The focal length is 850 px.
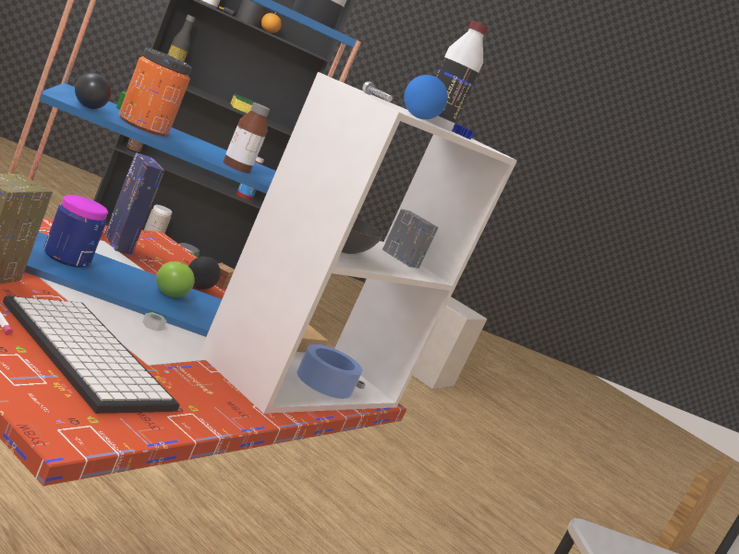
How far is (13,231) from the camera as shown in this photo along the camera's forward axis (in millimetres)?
1295

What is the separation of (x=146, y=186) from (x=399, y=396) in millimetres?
650

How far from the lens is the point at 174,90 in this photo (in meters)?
1.40

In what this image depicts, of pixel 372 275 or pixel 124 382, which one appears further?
pixel 372 275

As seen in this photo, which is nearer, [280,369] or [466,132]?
[280,369]

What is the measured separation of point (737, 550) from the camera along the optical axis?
200.7 centimetres

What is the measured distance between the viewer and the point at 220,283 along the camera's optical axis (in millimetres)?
1770

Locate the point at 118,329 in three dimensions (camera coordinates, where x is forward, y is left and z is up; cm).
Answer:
(136.0, 40.3, -8.4)

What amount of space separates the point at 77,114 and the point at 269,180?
0.33 m

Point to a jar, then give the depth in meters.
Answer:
(155, 92), 1.384 meters

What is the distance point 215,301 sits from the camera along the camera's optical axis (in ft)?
5.39

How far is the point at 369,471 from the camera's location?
2845 millimetres

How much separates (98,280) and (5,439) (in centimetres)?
52.6

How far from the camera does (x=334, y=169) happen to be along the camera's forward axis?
4.117 ft

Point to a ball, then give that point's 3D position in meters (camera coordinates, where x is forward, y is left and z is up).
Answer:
(92, 90), at (1.353, 0.442, 0.297)

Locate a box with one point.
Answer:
[134, 203]

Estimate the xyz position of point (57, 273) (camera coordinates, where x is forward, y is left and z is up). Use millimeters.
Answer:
(1431, 527, 5)

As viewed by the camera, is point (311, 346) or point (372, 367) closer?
point (311, 346)

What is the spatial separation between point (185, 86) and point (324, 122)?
29.0 centimetres

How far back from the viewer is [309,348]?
1.48 meters
